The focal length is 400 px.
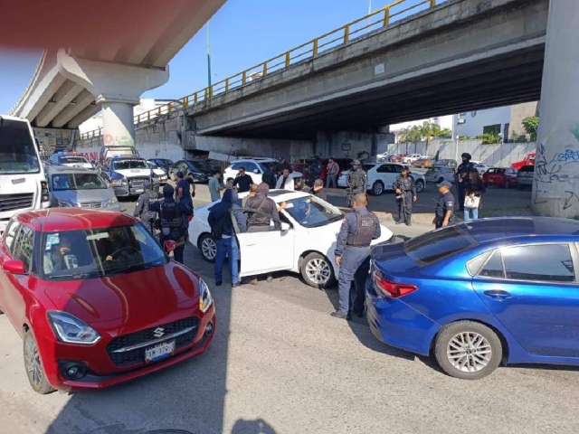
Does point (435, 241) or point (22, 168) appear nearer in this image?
point (435, 241)

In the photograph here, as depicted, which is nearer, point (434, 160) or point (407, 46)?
point (407, 46)

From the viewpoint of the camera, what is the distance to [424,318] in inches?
144

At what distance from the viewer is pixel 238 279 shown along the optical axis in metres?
6.41

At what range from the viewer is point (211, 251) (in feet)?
25.5

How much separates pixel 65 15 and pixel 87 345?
21.1ft

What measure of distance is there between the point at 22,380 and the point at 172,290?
1557 mm

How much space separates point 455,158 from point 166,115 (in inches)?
1718

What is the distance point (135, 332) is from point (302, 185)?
7.76 meters

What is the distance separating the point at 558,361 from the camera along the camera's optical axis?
3.50m

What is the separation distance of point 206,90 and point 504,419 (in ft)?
102

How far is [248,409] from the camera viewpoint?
3.29 meters

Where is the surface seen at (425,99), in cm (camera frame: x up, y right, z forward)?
(687, 792, 2328)

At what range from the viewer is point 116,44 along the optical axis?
74.5 ft

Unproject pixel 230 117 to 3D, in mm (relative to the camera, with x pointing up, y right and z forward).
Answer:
(7188, -4300, 29047)

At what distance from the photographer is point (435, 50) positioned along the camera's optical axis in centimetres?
1552

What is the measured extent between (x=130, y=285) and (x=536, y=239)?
149 inches

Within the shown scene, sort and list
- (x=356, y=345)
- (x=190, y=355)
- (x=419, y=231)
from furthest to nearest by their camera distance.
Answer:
(x=419, y=231)
(x=356, y=345)
(x=190, y=355)

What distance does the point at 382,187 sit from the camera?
1941 centimetres

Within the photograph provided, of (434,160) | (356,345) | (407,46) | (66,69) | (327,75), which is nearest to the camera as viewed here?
(356,345)

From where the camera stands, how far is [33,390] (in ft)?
11.6

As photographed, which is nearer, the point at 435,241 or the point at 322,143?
the point at 435,241

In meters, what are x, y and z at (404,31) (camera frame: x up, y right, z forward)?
(7.48, 4.64, 16.11)
